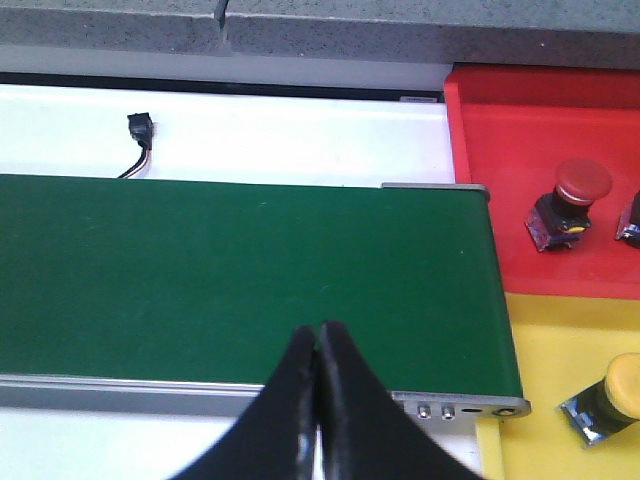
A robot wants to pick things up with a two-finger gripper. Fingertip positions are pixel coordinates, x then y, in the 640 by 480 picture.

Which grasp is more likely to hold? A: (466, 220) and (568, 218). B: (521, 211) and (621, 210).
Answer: B

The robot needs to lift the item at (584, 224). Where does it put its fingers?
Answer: [[530, 184], [606, 223]]

